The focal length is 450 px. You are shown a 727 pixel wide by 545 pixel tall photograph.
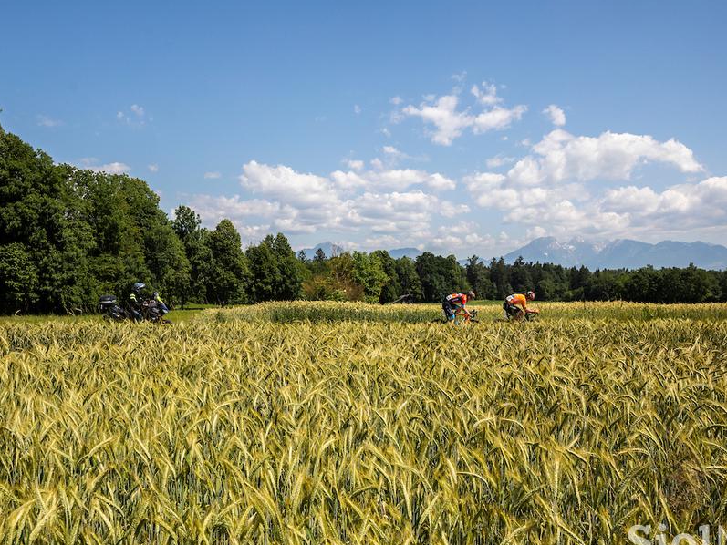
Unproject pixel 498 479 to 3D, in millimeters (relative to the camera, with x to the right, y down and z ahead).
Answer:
(612, 942, 2041)

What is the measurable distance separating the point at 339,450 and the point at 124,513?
43.7 inches

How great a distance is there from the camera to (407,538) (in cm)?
135

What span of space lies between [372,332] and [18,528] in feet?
21.0

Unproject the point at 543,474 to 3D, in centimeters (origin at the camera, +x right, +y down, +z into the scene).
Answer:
(88, 99, 220)

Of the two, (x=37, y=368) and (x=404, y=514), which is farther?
(x=37, y=368)

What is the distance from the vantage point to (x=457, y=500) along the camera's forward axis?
179 cm

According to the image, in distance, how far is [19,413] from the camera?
3.00m

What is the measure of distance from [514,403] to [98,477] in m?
2.53

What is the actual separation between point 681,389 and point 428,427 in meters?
2.16

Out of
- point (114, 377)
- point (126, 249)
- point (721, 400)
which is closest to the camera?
point (721, 400)

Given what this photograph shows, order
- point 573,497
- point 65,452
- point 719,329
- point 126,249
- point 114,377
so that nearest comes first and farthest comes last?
point 573,497, point 65,452, point 114,377, point 719,329, point 126,249

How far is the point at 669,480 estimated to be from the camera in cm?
255

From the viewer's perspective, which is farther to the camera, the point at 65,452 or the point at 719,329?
the point at 719,329

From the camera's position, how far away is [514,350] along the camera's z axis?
589 cm

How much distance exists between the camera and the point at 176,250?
60727 mm

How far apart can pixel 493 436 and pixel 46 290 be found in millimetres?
44551

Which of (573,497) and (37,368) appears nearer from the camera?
(573,497)

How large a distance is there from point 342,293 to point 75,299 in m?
36.2

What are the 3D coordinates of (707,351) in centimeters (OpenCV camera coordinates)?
(451, 104, 592)

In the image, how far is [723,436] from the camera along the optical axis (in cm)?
286

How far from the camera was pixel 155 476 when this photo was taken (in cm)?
234

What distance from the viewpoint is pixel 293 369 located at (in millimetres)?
4373
